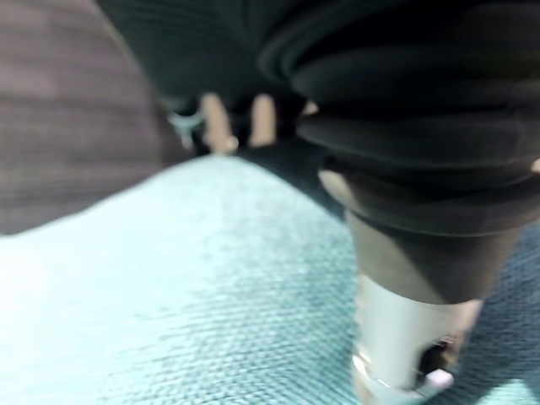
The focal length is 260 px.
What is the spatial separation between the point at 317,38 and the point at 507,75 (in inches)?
1.33

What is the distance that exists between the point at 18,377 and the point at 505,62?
14.6 cm

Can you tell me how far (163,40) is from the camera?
0.266ft

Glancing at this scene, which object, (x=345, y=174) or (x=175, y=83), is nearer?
(x=345, y=174)

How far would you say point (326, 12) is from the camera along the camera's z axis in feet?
0.156

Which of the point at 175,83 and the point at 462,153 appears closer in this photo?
the point at 462,153

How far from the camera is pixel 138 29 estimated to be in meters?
0.077

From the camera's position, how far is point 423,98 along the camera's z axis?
0.159 ft

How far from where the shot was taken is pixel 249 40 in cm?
6.7

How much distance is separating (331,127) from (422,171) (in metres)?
0.021

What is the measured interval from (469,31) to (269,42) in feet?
0.124

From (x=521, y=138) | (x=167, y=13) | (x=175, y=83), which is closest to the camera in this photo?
(x=521, y=138)

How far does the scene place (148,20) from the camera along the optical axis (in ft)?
0.243

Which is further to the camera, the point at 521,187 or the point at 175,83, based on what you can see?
the point at 175,83

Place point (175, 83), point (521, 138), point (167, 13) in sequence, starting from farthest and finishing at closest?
point (175, 83), point (167, 13), point (521, 138)

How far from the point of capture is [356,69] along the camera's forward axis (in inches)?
1.99

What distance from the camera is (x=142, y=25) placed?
2.98 inches

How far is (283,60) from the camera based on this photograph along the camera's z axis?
0.062 m

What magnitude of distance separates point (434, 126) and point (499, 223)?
23mm

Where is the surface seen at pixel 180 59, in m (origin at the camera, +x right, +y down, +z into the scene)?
(-0.033, -0.055, 0.092)

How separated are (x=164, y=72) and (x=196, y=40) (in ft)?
0.079

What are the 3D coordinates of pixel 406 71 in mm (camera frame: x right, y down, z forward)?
(23, -26, 47)

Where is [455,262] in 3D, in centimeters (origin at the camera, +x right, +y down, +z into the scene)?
(4.2, 1.1, 6.2)
